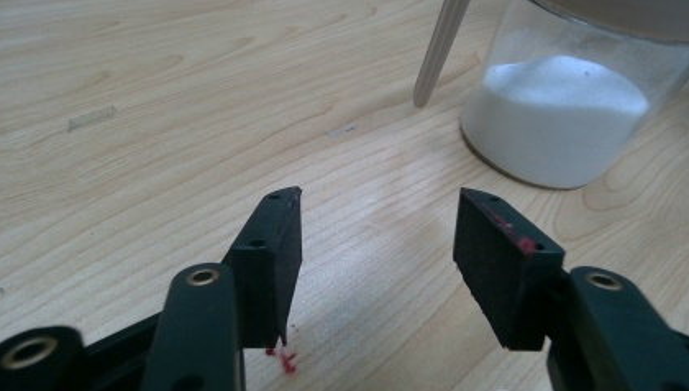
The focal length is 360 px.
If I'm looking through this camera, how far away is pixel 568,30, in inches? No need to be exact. 5 in
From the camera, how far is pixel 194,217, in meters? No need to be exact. 0.15 m
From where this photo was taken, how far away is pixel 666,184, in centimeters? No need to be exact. 19 cm
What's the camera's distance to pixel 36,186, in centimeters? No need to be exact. 15 cm
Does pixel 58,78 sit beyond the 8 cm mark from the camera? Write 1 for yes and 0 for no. 1
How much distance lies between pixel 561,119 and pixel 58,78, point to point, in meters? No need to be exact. 0.26 m
